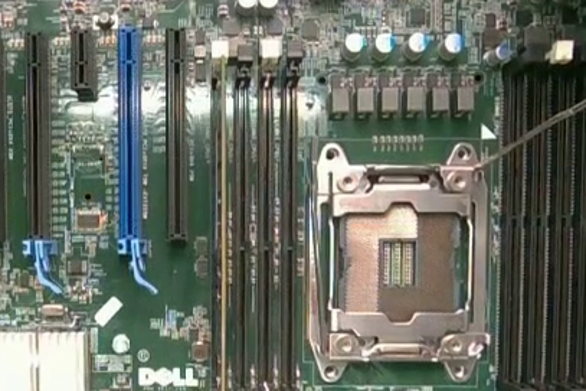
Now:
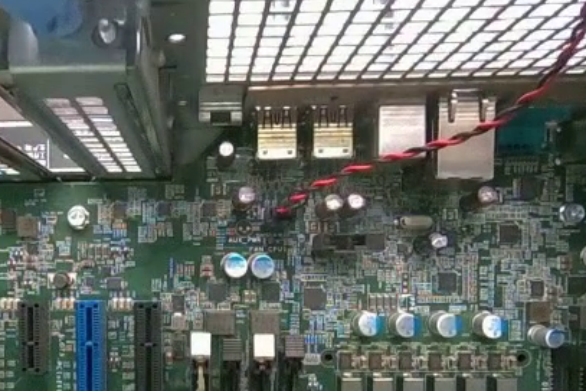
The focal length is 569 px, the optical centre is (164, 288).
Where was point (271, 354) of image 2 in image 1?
[276, 54]
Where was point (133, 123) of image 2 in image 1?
out of view
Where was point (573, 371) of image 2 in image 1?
[519, 83]
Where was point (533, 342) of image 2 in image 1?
[487, 64]
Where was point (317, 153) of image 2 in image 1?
out of view
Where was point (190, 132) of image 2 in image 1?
out of view
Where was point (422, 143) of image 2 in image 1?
out of view
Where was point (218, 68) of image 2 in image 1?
out of view
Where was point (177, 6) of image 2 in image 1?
out of view
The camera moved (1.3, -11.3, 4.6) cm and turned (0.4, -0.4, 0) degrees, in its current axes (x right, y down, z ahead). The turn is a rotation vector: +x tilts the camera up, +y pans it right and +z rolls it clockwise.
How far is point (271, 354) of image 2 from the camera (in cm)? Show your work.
Match in image 1: (276, 54)
Lens distortion: small
With the camera's turn undone = (276, 54) rotated by (-0.4, 0.4, 0) degrees = (280, 58)
Disparity in y = 58 - 354 = -296 px
Pixels from centre = 58 - 288 = -230 px
Depth = (focal length * move down - pixels from centre * move ahead) / disparity = (569 * (-11.3) - (-230) * 4.6) / (-296) = (-6429.7 - (-1058)) / (-296) = -5371.7 / (-296) = 18.1 cm
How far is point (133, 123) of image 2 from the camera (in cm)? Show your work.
Match in image 1: out of view, so can't triangulate
Depth by eye: about 12.7 cm
